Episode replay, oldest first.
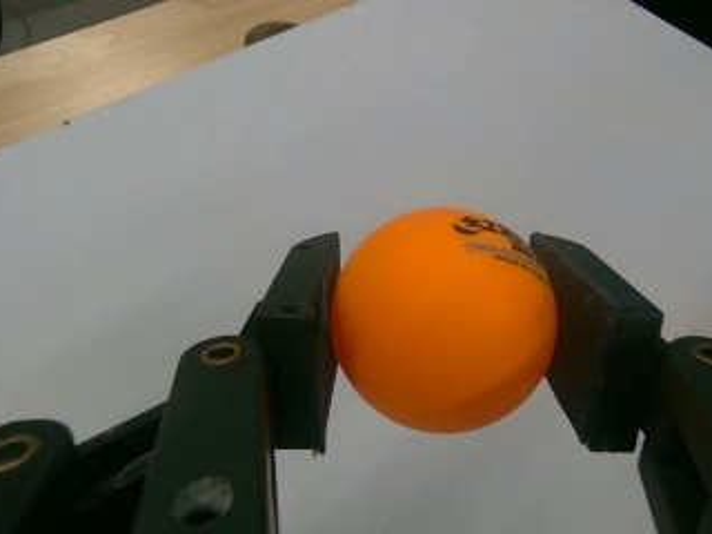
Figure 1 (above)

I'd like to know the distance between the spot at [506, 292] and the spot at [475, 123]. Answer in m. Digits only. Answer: 0.231
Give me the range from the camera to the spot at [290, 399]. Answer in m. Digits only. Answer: 0.080
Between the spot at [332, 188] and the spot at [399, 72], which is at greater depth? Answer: spot at [399, 72]
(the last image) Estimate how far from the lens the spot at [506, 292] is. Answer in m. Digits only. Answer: 0.081
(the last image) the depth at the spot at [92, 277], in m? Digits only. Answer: 0.221
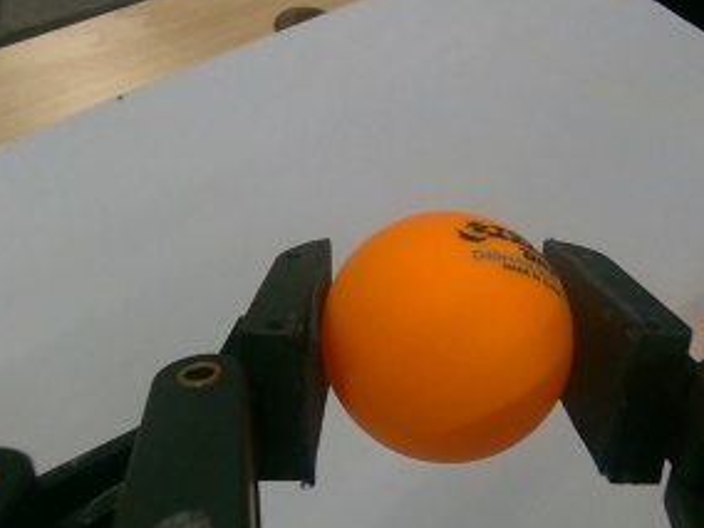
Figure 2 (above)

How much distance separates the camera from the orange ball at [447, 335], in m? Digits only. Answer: 0.079
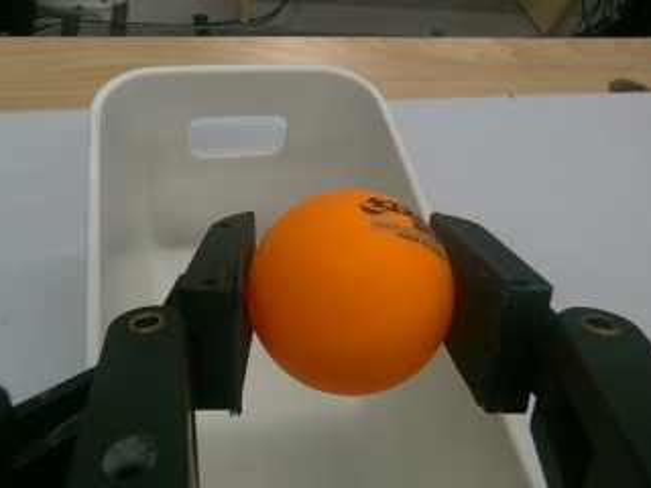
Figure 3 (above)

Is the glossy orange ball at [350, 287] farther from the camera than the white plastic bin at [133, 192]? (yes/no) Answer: No.
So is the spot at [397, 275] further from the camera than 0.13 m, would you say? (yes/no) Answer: No.
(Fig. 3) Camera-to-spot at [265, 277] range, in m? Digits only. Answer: 0.086
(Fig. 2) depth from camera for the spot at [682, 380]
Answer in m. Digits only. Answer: 0.072
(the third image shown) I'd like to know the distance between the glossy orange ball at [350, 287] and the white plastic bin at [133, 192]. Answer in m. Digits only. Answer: 0.129
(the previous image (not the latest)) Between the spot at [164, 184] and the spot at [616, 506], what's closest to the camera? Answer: spot at [616, 506]
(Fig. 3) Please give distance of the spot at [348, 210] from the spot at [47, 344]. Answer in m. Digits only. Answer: 0.171
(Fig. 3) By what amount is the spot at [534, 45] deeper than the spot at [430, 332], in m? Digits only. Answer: 0.340
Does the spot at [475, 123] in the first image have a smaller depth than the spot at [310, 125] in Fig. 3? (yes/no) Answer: No.
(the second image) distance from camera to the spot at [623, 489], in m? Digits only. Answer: 0.221
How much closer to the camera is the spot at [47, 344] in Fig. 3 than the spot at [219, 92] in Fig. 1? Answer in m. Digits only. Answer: 0.098
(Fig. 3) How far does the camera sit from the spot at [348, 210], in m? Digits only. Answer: 0.087
